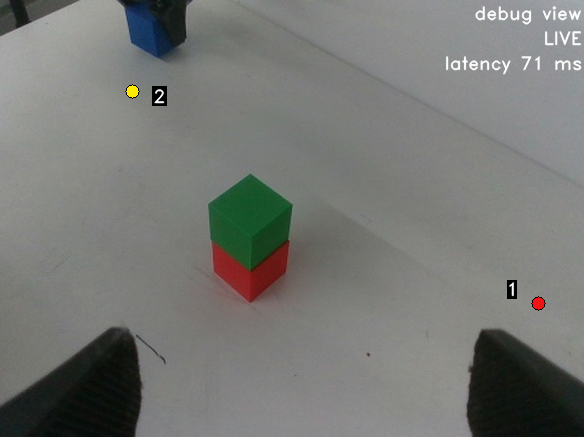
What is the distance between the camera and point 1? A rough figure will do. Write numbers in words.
fifty-five centimetres
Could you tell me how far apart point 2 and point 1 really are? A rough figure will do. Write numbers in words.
fifty-one centimetres
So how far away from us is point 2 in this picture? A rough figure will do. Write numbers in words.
sixty-seven centimetres
